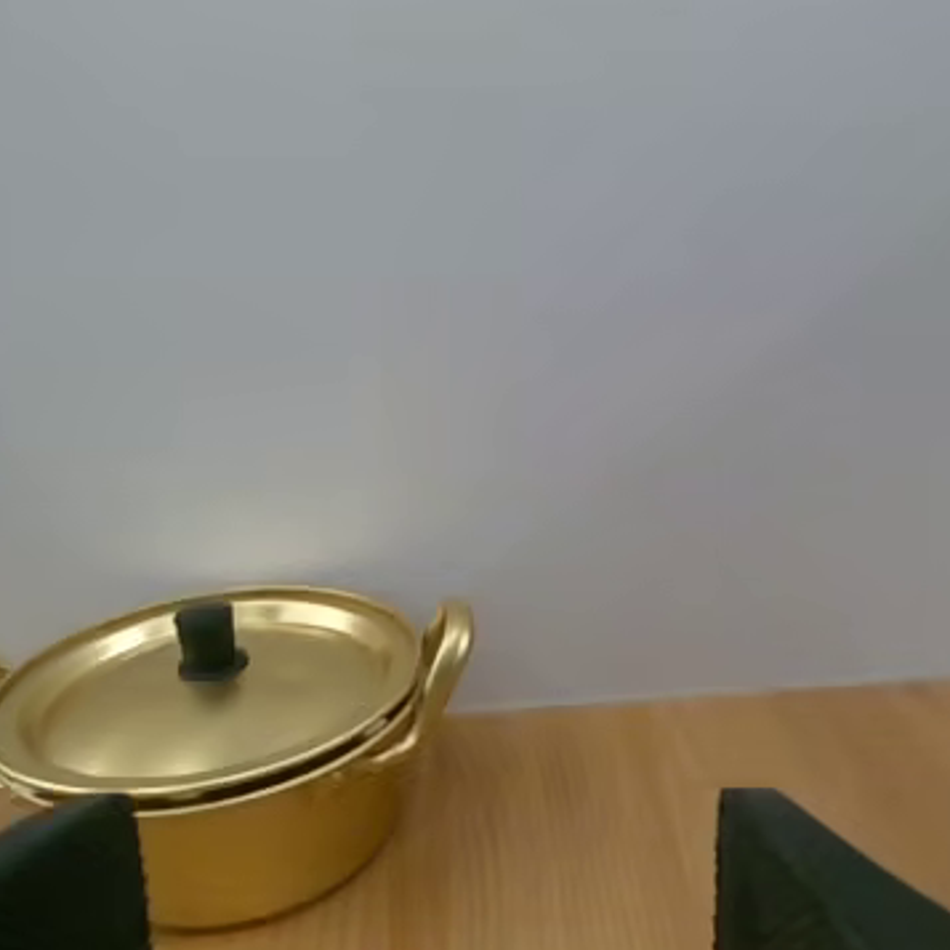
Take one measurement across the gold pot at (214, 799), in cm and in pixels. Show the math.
True size ~ 12.4 cm
Edges: (184, 602), (242, 924)
Size in the image = sqrt((242 - 184)**2 + (924 - 602)**2) = 327 px
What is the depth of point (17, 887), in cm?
9.4
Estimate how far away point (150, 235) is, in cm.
42.7
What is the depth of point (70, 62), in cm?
39.9
